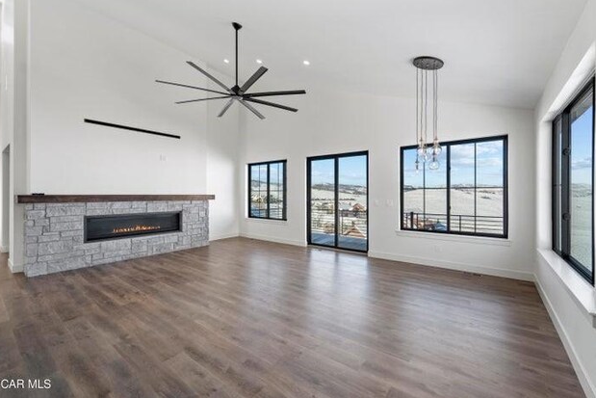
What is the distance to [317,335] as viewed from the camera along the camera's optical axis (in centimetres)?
275

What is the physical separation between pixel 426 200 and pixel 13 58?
784 cm

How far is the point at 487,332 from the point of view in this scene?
9.25ft

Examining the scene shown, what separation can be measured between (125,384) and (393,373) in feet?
6.45

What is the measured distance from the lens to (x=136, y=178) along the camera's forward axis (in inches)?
241

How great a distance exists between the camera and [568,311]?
97.2 inches

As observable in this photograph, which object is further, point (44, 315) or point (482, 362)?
point (44, 315)

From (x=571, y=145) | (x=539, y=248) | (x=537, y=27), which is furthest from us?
(x=539, y=248)

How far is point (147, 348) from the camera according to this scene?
8.27 feet

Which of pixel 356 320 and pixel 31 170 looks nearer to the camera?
pixel 356 320

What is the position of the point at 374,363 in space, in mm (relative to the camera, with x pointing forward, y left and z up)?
(2296, -614, -1326)

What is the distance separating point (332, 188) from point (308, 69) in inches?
118

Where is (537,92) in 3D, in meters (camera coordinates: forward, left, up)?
(3.62, -3.08, 1.37)

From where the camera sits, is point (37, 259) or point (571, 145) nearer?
point (571, 145)

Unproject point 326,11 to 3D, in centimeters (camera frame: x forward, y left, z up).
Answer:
(285, -29, 190)

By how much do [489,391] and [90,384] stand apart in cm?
283

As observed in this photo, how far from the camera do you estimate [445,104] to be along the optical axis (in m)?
5.12

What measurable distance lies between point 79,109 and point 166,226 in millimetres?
2888

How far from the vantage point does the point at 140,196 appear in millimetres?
6065

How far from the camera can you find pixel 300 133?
7421 mm

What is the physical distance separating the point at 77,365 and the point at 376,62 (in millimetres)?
4497

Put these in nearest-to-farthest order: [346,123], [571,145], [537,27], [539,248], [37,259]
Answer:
[537,27], [571,145], [539,248], [37,259], [346,123]

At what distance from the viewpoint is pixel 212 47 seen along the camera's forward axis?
18.6ft
